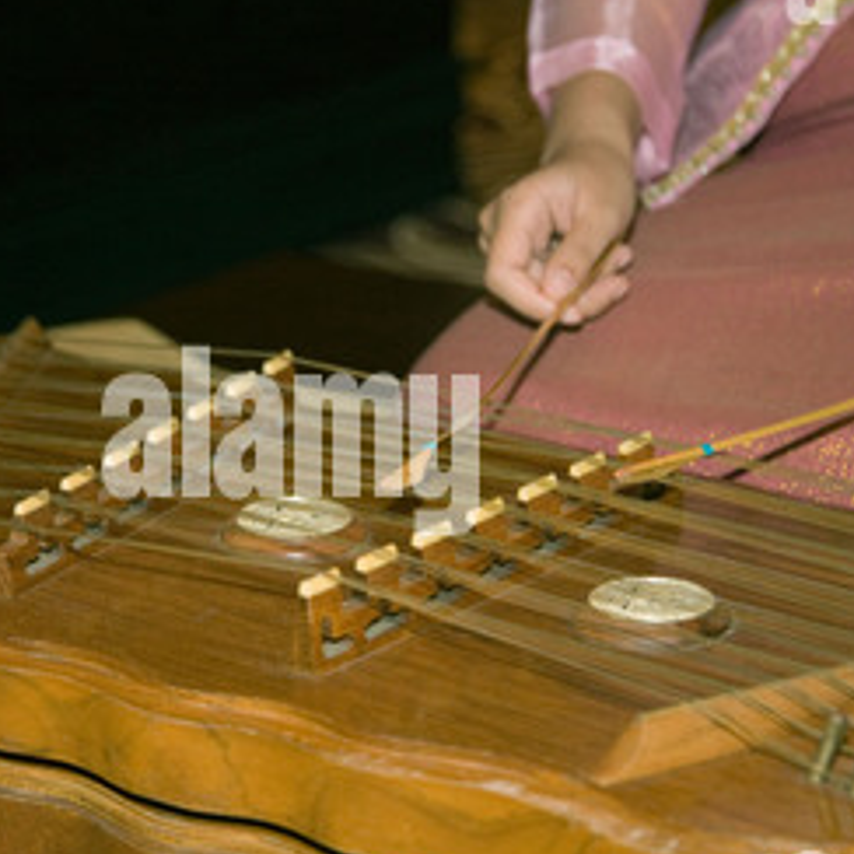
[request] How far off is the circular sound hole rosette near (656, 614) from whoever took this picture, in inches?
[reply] The camera is 52.2 in from the circular sound hole rosette near (656, 614).
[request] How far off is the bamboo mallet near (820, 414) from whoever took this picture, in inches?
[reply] The camera is 57.8 in from the bamboo mallet near (820, 414).
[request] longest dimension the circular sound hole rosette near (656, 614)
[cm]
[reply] My estimate is 6.2 cm.
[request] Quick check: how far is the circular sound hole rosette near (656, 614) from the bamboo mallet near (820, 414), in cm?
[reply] About 19.5 cm, straight-line.
